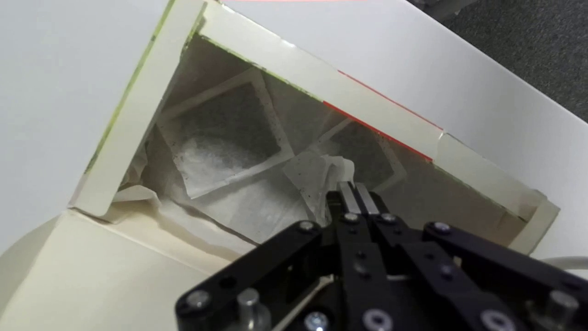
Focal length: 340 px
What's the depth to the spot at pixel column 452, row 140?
About 18.7 centimeters.
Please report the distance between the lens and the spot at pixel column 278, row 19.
About 28.8 centimeters.
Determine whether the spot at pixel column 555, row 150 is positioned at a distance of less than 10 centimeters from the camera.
No.
